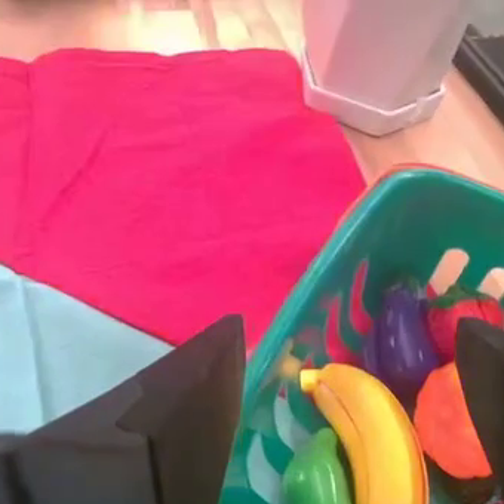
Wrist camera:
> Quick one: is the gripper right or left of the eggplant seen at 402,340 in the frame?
left
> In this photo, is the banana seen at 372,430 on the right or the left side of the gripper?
right
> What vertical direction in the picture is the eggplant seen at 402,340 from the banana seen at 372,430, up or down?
up
